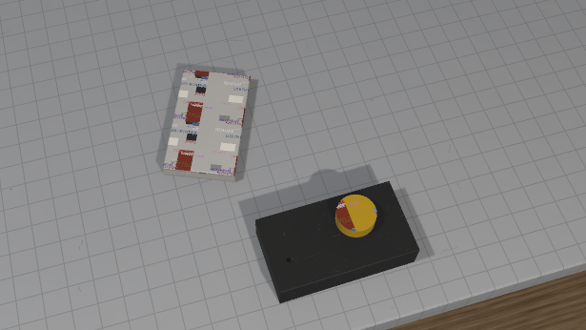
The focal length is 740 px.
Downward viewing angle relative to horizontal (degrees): 61°
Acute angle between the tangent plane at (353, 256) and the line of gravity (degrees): 90°
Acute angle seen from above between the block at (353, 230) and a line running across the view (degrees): 19°
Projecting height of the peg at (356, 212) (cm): 1.3 cm
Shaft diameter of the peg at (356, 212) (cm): 3.5 cm
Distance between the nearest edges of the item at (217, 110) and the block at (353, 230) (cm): 5.5 cm
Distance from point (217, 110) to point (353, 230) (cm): 18.8 cm
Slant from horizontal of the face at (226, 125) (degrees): 0°
